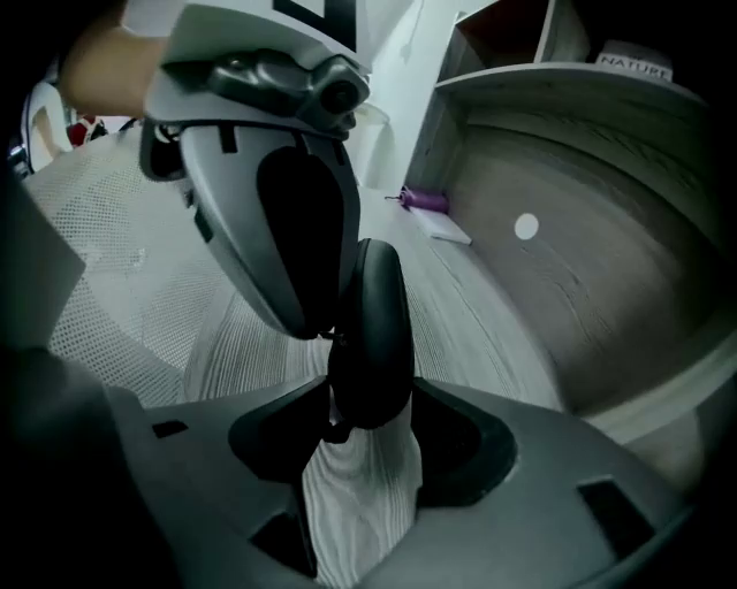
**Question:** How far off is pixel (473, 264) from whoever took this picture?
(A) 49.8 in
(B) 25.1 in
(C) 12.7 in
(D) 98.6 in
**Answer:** C

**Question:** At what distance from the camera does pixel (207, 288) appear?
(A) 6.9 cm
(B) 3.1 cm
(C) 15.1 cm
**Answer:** C

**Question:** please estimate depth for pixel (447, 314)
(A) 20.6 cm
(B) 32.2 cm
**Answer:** A

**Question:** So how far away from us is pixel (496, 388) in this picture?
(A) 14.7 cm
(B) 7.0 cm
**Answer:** A

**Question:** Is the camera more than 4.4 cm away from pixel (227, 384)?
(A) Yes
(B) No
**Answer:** A

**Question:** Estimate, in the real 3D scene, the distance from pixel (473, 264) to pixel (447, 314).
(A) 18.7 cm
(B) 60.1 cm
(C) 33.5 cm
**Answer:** A

